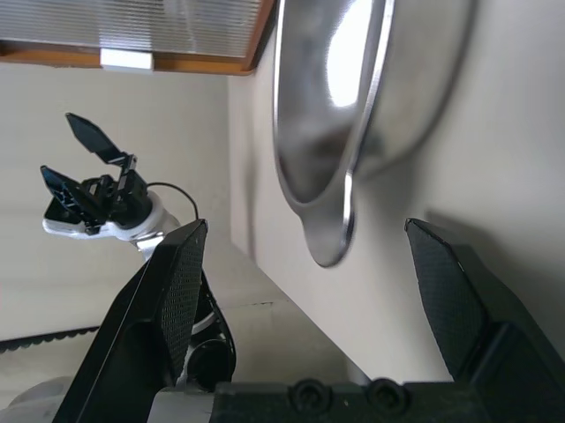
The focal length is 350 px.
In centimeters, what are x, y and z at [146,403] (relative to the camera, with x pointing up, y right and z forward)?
(-3.9, -2.7, 7.0)

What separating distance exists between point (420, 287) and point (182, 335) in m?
0.066

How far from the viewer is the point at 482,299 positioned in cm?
6.9

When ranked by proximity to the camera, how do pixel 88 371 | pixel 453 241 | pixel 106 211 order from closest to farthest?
pixel 88 371 < pixel 453 241 < pixel 106 211

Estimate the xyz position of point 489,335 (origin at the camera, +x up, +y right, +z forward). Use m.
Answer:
(-0.024, 0.041, 0.067)

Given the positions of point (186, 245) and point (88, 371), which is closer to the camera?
point (88, 371)

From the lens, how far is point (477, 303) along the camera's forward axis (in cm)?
6.9

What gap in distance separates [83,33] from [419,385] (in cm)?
46.8

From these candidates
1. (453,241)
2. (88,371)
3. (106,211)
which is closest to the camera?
(88,371)

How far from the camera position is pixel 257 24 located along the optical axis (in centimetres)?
38.1

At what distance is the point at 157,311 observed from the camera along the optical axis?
0.226 feet

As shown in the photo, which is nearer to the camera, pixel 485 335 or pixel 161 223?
pixel 485 335

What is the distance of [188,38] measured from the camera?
40.6 cm

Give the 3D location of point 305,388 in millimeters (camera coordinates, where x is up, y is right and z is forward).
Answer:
(-33, 5, 64)

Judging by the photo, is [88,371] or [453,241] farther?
[453,241]

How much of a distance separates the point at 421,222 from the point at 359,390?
5.4 centimetres

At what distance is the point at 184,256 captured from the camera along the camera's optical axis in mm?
87

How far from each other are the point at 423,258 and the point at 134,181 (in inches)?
13.95

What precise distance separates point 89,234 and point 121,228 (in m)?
0.033

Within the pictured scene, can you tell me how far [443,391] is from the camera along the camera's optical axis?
0.062 meters

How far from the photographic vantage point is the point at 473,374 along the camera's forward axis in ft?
0.234

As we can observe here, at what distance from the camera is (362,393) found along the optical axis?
63 mm
